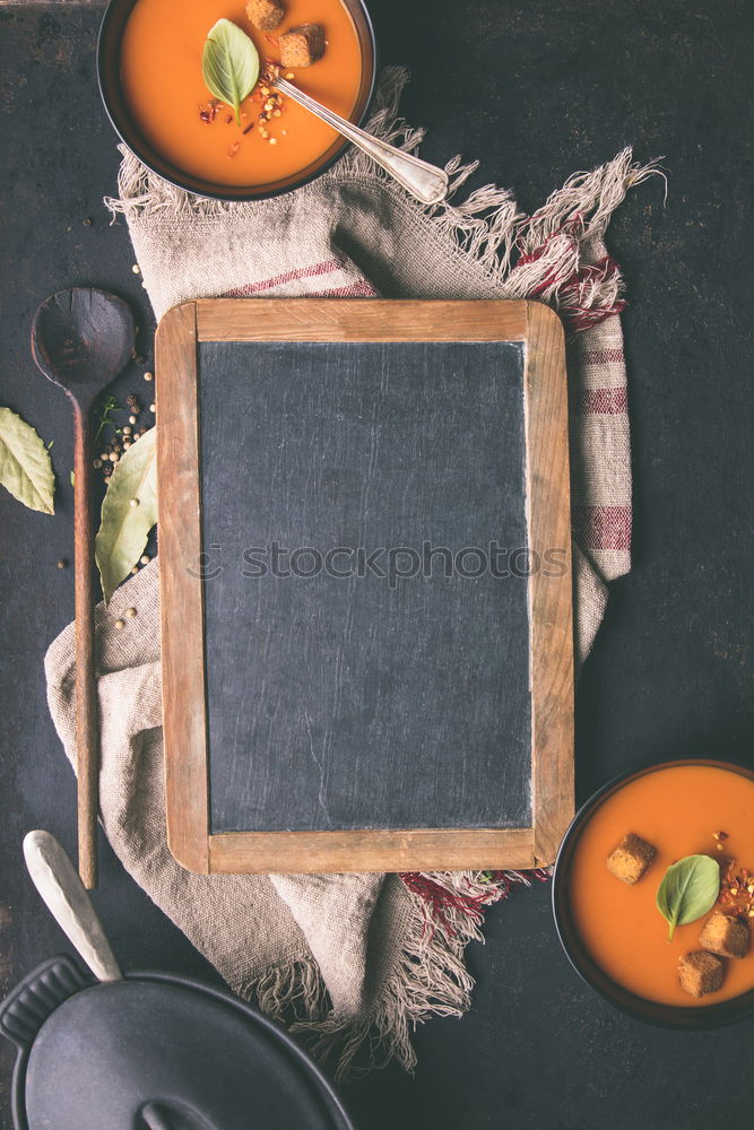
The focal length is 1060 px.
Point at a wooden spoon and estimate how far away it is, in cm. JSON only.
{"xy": [81, 373], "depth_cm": 54.1}
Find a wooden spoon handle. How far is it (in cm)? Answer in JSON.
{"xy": [84, 651], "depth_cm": 52.8}
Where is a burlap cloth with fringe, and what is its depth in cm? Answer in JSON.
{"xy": [357, 252], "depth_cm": 53.0}
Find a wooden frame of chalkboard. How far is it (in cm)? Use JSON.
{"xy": [191, 583], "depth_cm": 50.9}
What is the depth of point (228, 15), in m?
0.488
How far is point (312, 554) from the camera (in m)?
0.512
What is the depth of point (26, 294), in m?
0.548
